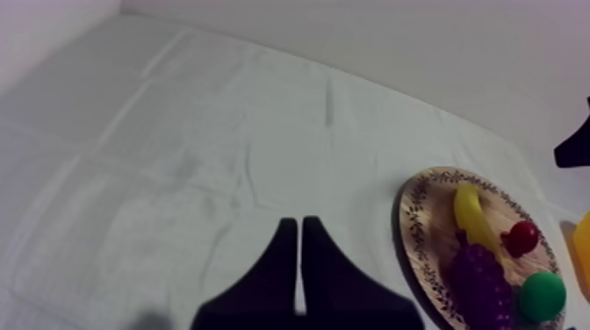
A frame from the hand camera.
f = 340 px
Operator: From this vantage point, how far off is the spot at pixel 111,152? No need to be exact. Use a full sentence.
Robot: The scene depth at the spot at pixel 111,152 is 36 cm.
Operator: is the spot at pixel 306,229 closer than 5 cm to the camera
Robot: No.
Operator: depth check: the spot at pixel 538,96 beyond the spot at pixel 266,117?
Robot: Yes.
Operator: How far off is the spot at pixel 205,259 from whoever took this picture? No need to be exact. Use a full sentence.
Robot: Measured from the camera, the spot at pixel 205,259 is 30 cm away.
